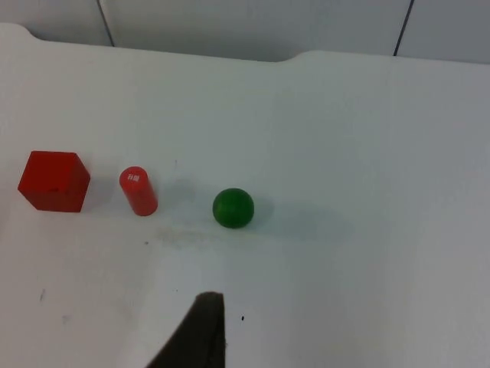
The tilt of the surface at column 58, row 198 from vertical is 4 degrees.
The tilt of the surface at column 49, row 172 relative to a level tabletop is 1 degree.
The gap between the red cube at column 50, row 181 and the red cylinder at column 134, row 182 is 5.6 centimeters.
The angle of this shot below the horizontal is 58 degrees.
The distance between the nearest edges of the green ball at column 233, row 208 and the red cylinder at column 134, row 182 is 6.5 centimeters.
